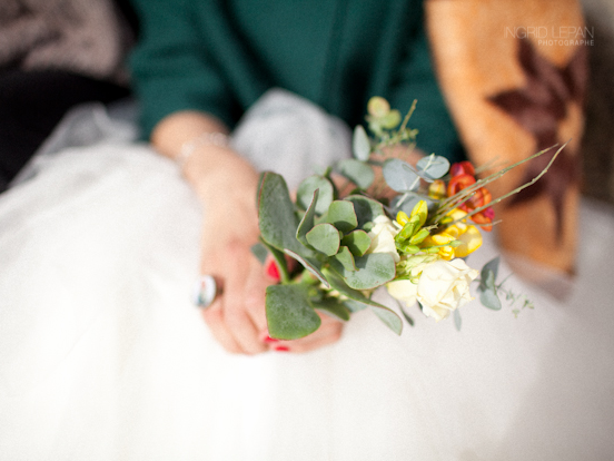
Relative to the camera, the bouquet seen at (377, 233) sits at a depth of 28.3 cm.
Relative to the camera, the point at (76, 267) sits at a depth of 41.3 cm.
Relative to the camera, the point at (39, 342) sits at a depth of 37.1 cm.
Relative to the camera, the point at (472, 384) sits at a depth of 40.5 cm.
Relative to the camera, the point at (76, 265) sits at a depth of 41.5 cm.
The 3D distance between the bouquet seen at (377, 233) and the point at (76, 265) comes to 30.5 cm.
